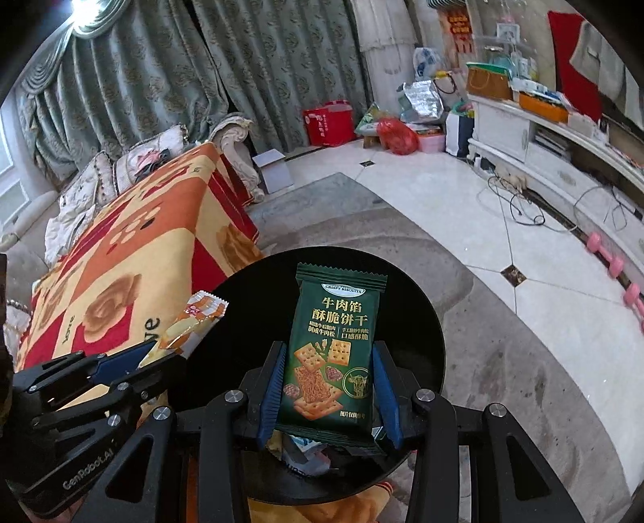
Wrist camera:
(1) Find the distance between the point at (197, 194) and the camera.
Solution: 423 millimetres
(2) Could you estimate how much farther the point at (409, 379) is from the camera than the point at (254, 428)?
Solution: 22 millimetres
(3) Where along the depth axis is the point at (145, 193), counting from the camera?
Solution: 560 millimetres
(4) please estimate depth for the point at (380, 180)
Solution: 1254 millimetres
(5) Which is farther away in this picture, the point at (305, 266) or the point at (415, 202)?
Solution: the point at (415, 202)
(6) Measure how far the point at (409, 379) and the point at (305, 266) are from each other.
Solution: 85 millimetres
